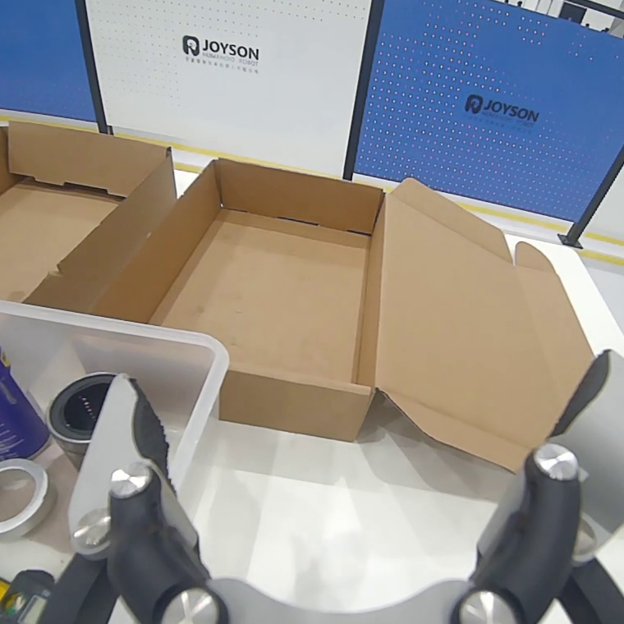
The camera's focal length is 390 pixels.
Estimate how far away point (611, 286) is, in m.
2.091
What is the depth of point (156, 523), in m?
0.072
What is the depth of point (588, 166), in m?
2.140
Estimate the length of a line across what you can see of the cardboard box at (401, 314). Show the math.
Actual size ≈ 52.8 cm
Edges: (68, 256), (590, 347)
Apparent size = sqrt((590 - 68)^2 + (347 - 256)^2) = 530 px
